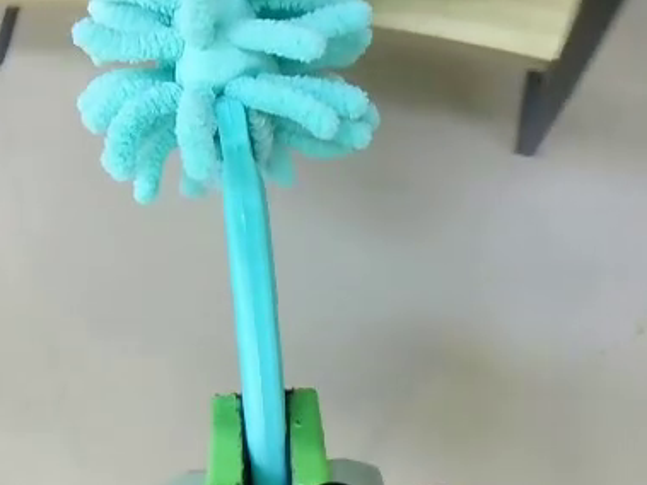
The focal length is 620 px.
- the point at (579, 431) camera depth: 0.305 m
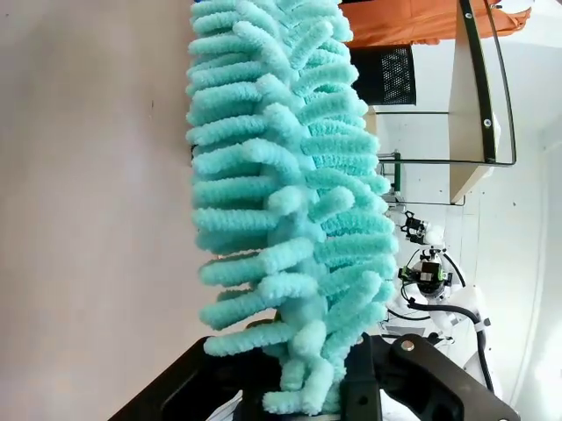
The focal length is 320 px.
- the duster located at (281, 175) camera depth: 0.095 m
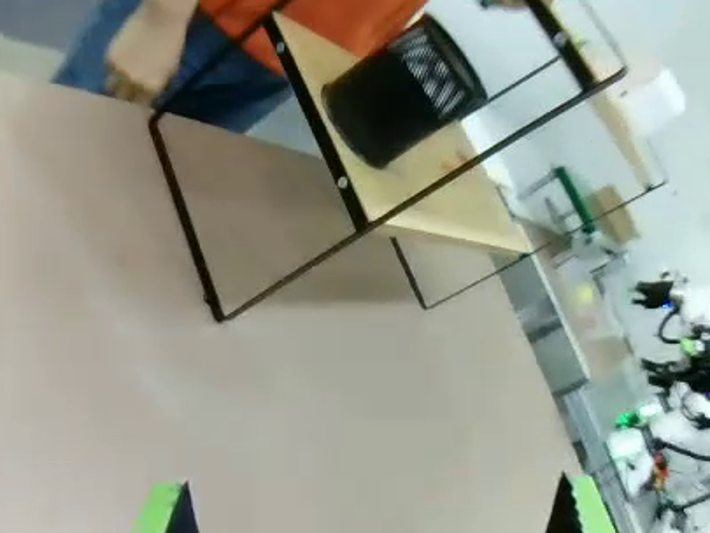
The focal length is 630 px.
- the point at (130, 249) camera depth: 0.487 m
